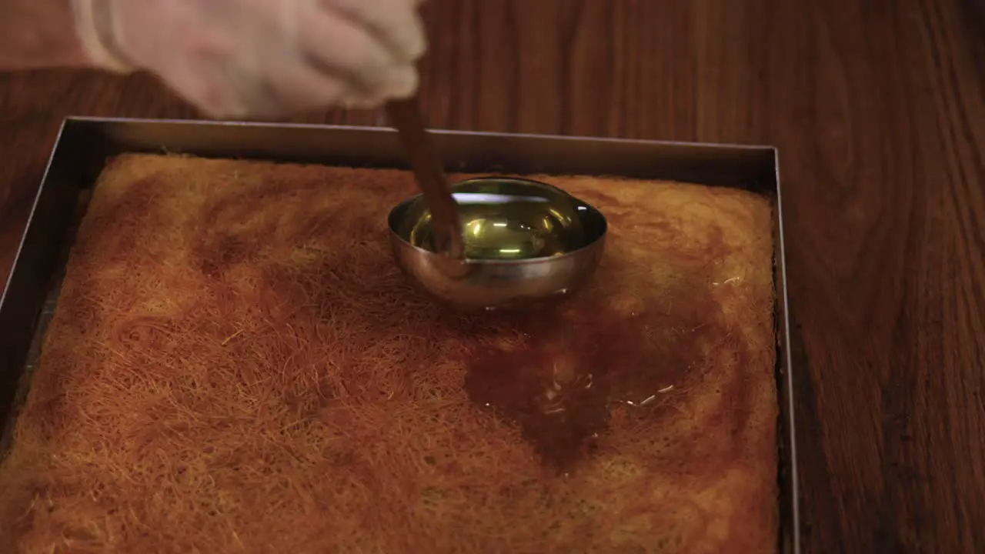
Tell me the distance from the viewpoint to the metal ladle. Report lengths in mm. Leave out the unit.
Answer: 559
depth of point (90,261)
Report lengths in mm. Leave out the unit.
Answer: 575
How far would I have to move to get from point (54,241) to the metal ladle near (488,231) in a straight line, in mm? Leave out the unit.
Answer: 231
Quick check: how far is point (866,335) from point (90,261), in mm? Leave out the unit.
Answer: 399
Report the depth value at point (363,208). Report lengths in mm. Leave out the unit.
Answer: 590
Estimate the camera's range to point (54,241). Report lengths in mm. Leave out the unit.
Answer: 584
